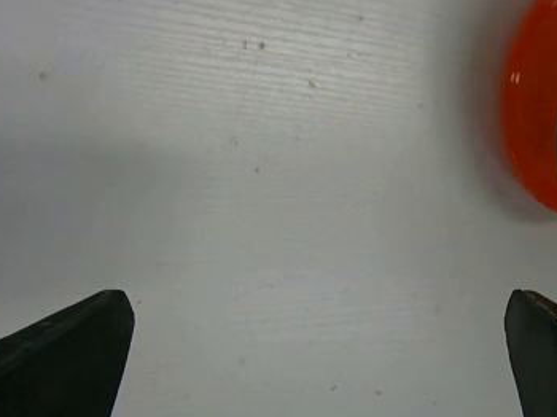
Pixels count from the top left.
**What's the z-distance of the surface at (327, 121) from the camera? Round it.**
Measured from the camera, the surface at (327, 121) is 31 cm away.

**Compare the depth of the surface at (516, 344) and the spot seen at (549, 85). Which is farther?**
Of the surface at (516, 344) and the spot seen at (549, 85), the one farther from the camera is the spot seen at (549, 85).

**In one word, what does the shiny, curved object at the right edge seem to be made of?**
Plastic

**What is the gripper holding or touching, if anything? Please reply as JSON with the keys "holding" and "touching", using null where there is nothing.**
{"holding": null, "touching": null}

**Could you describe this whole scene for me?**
The camera looks down at a pale, greyish-white surface scattered with small dark specks. A glossy red-orange object with a rounded edge is partly visible at the upper right. Two dark gripper fingers reach in from the lower left and lower right corners, with an open gap between them.

